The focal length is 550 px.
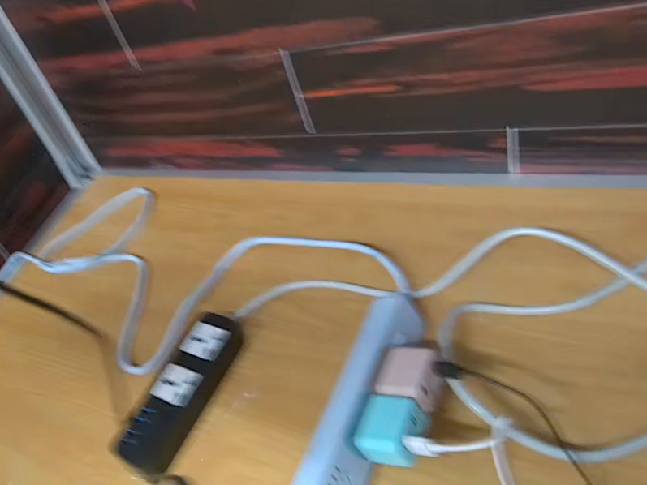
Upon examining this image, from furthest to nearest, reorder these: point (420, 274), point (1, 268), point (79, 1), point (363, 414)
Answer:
point (1, 268)
point (79, 1)
point (420, 274)
point (363, 414)

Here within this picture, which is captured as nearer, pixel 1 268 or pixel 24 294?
pixel 24 294

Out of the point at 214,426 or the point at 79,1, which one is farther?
the point at 79,1

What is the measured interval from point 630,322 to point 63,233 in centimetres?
69.1

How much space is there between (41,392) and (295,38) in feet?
1.509

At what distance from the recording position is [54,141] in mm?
844

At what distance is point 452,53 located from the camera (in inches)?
21.94

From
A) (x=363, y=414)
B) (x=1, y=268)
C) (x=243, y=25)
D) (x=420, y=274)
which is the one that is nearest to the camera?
(x=363, y=414)

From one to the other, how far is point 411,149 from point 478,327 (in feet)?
0.759

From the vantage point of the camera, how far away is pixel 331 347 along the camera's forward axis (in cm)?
51.5

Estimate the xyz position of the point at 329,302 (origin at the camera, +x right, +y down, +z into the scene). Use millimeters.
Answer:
(1, 56, 552)

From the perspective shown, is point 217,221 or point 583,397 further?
point 217,221

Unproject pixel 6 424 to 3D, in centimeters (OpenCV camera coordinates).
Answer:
(-35.2, 18.9, 54.2)

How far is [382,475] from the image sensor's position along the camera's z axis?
427mm

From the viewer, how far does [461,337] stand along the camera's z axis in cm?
49.2

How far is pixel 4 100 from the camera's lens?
775 millimetres

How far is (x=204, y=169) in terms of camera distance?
2.634ft

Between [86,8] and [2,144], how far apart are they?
269mm

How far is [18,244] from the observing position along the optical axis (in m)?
0.815

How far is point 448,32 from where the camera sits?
0.545 m

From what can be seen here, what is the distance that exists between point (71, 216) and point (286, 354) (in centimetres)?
47.0

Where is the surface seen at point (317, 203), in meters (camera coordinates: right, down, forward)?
(-0.014, -0.041, 0.660)

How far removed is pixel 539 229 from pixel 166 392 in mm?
368
